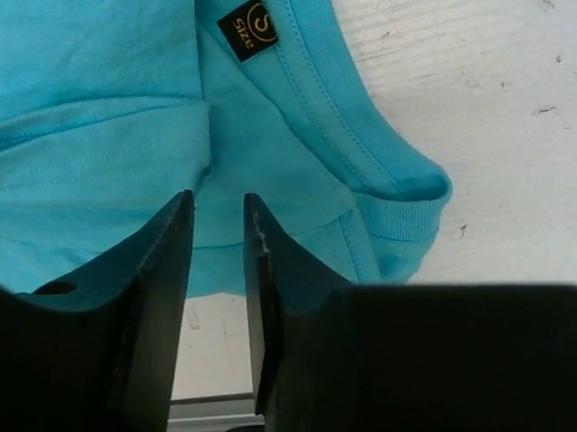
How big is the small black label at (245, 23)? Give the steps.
Real size ≈ 1.6 cm
Edges: (237, 8), (261, 51)
Size in pixels = √((261 − 237)² + (51 − 8)²) = 49 px
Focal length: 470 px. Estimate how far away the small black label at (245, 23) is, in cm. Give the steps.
Depth = focal length × real size ÷ size in pixels = 470 × 1.6 ÷ 49 = 15.3 cm
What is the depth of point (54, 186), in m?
0.170
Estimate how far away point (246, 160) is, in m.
0.178
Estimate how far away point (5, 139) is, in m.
0.167
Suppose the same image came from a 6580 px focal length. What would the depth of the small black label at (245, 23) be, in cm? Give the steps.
Depth = focal length × real size ÷ size in pixels = 6580 × 1.6 ÷ 49 = 214.9 cm
